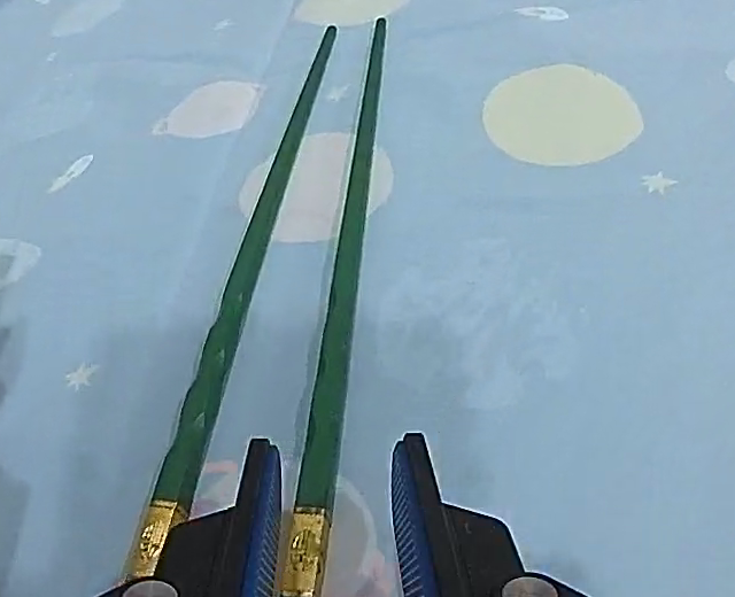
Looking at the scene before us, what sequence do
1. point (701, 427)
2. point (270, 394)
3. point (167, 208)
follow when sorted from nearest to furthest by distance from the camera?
point (701, 427), point (270, 394), point (167, 208)

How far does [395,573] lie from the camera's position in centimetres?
13.3

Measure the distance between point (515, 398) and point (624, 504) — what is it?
3.5 cm

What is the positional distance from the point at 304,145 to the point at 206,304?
6.8cm

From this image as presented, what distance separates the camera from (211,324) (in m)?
0.179

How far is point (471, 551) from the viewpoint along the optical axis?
3.53 inches

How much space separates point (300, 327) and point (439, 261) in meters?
0.040

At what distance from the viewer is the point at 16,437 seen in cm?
16.8

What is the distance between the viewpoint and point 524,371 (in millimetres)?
160

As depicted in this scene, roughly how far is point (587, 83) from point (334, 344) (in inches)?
5.18

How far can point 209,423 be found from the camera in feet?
0.527

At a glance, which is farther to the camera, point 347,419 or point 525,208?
point 525,208

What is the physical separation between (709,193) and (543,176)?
0.162 ft

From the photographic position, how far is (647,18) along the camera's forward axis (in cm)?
25.2

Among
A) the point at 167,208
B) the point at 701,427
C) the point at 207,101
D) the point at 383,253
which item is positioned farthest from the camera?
the point at 207,101

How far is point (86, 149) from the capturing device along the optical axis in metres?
0.249

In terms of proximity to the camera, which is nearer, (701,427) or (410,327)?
(701,427)

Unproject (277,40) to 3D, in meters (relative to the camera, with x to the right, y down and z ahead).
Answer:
(-0.036, -0.106, 0.277)

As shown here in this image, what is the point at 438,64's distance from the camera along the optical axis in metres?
0.247

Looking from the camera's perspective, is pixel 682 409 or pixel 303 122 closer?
pixel 682 409

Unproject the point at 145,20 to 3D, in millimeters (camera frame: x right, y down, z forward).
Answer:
(-109, -138, 321)

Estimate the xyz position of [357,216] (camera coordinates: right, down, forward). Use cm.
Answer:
(-0.3, -2.3, 19.9)
